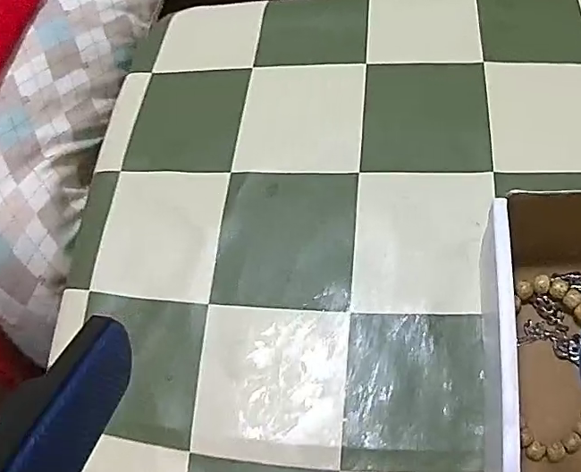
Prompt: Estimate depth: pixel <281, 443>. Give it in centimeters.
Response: About 25.3 cm.

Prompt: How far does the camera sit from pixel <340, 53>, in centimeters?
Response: About 34.0 cm.

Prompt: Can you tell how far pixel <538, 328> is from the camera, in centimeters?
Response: About 24.5 cm.

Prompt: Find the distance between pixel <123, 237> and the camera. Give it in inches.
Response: About 12.5 in.

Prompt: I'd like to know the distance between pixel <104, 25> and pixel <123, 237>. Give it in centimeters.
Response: About 20.3 cm.

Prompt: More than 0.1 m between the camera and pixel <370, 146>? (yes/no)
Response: Yes.

